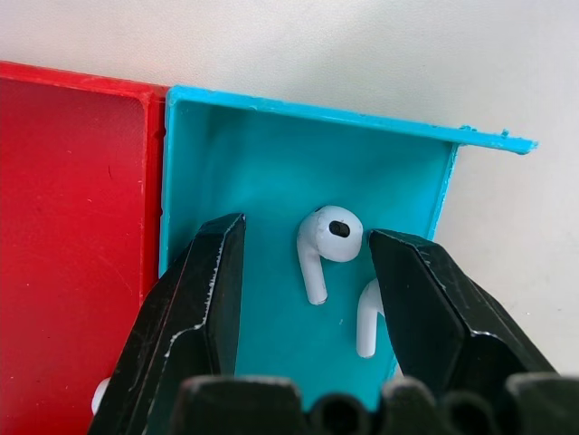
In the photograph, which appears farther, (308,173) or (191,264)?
(308,173)

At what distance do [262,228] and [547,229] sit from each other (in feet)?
0.28

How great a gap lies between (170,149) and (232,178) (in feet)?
0.10

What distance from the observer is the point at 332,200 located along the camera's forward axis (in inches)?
3.95

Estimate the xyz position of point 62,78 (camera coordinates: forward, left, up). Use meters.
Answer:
(0.084, 0.052, 0.033)

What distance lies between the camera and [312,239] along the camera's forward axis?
0.09 m

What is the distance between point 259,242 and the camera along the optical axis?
0.10m

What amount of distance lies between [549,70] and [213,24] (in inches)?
3.58

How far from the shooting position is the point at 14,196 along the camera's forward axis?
0.313 ft

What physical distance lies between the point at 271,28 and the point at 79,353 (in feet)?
0.37

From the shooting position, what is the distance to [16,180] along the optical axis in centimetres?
9.4

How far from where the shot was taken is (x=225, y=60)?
0.09m

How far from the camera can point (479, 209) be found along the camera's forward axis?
10.3cm

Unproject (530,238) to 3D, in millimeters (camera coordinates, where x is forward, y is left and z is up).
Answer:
(108, -75, -7)

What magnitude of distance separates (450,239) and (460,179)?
0.058 ft

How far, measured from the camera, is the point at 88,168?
92 millimetres

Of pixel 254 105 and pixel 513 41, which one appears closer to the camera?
pixel 254 105

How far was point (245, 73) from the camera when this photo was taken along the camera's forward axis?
9.4cm

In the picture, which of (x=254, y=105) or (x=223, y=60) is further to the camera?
(x=223, y=60)

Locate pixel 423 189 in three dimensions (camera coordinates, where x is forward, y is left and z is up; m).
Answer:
(0.099, -0.038, 0.008)

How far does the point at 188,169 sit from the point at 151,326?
0.120 feet
